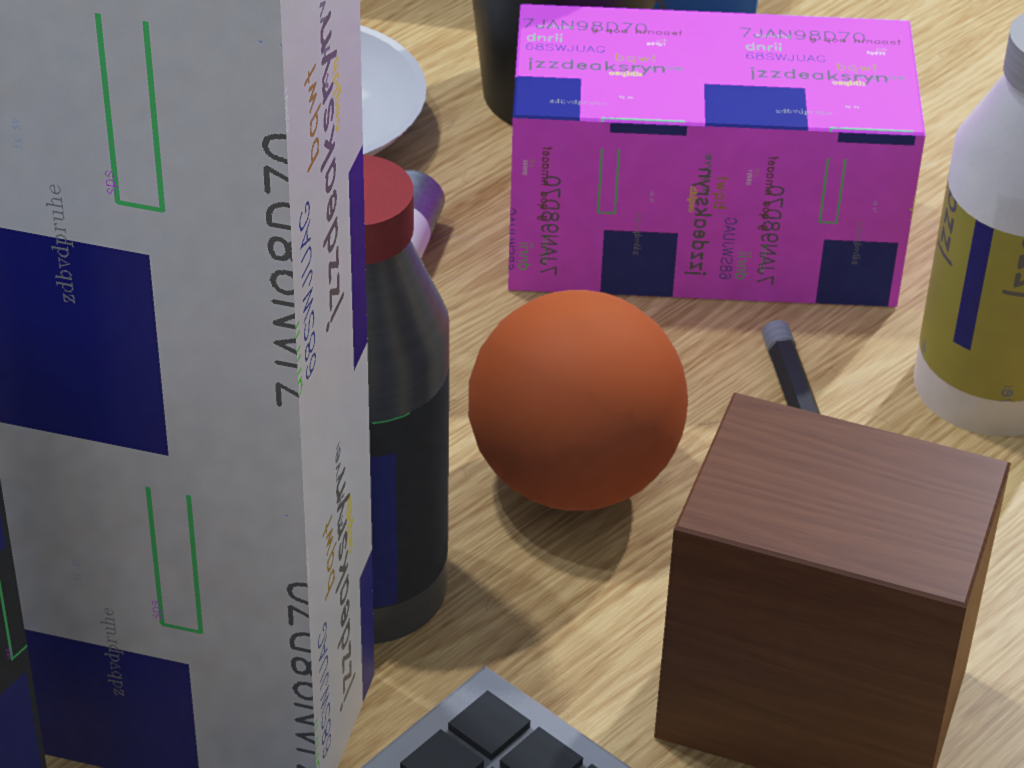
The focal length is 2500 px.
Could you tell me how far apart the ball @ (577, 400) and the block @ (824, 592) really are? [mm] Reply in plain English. The segment joining the ball @ (577, 400) and the block @ (824, 592) has a length of 113 millimeters.
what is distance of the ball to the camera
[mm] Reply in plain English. The distance from the camera to the ball is 722 millimeters.
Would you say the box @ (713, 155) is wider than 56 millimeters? yes
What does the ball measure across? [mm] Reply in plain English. The true width of the ball is 65 millimeters.
